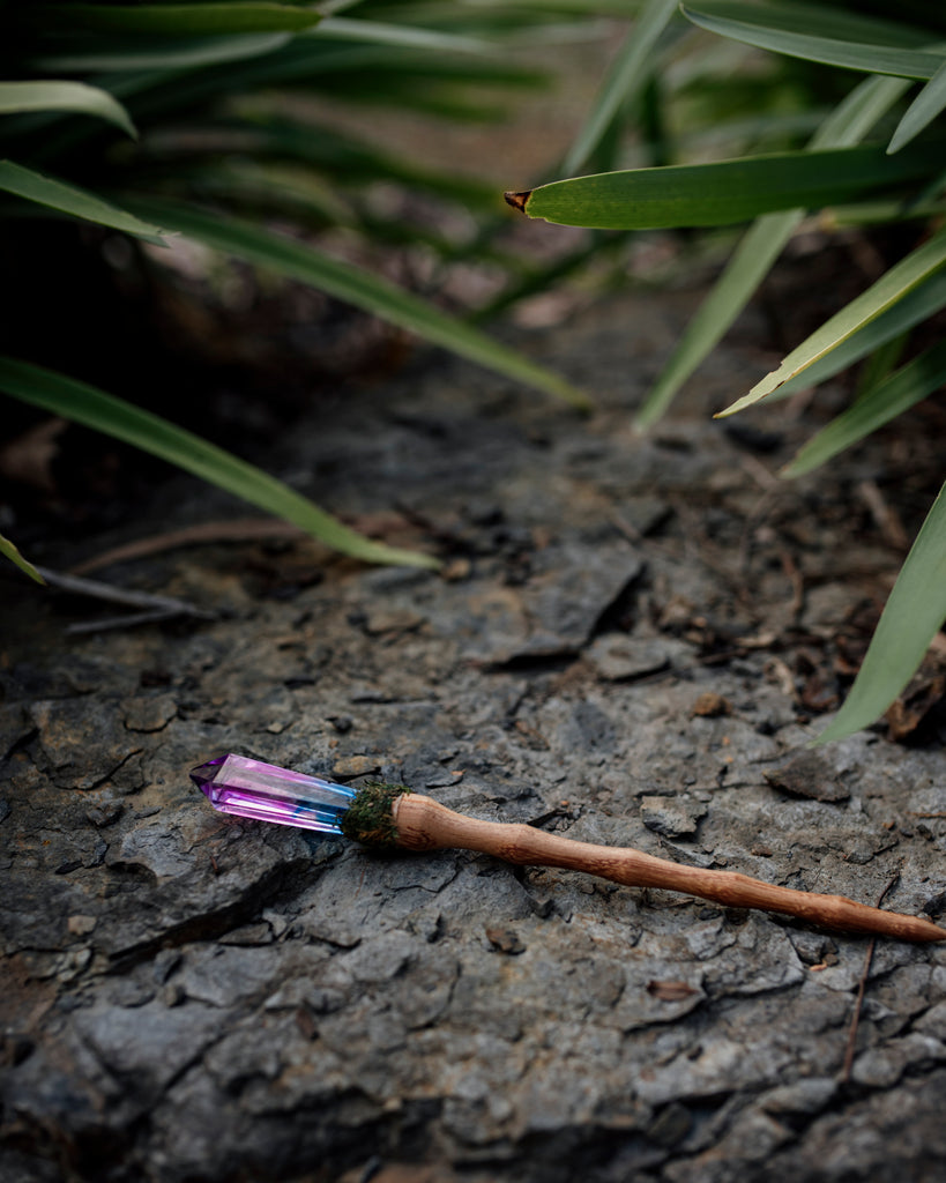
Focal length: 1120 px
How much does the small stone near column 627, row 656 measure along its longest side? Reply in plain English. Looks like 3.5 cm.
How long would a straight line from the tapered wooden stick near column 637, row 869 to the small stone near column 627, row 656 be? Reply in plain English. Roughly 12.8 cm.
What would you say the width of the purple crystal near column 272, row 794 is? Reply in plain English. 1.8 cm
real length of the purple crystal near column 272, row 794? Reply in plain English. Estimated 5.4 cm.
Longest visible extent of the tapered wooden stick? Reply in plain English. Roughly 19.5 cm at its longest.
